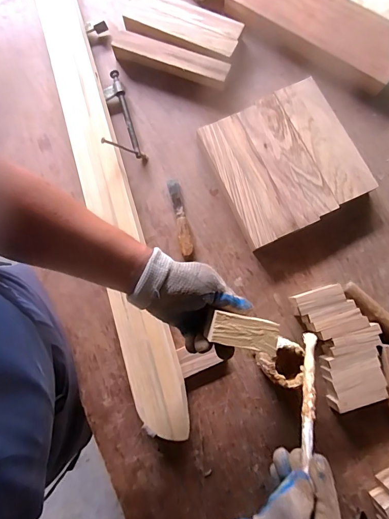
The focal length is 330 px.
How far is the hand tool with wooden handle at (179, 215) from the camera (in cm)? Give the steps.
Edge pixels: (173, 180), (189, 261)
Actual span ≈ 15.9 cm
Span in the image = √((189 - 173)² + (261 - 180)²) = 83 px
Distance = focal length × actual span / span in the image = 330 × 15.9 / 83 = 63.2 cm
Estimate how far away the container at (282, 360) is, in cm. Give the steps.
Edge pixels: (281, 336), (282, 388)
Actual span ≈ 8.3 cm
Span in the image = √((282 - 281)² + (388 - 336)²) = 52 px
Distance = focal length × actual span / span in the image = 330 × 8.3 / 52 = 52.7 cm
